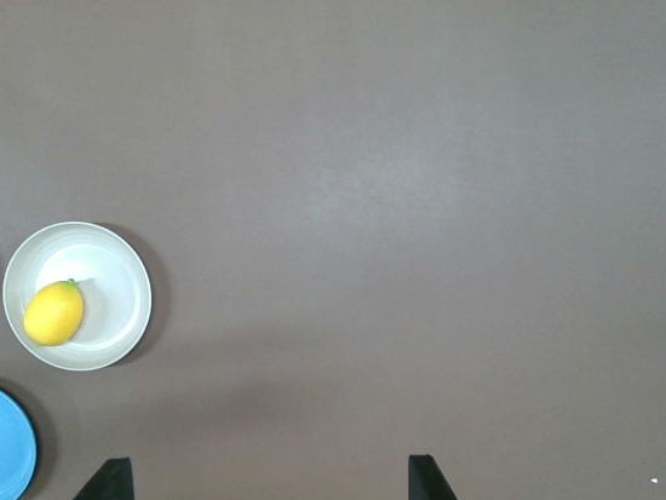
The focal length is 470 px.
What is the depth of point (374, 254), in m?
0.626
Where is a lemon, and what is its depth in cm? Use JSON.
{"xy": [53, 311], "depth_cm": 56.6}
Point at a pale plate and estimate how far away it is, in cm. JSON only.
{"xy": [86, 253], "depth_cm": 62.8}
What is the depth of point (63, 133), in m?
0.621
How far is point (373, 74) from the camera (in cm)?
60.5
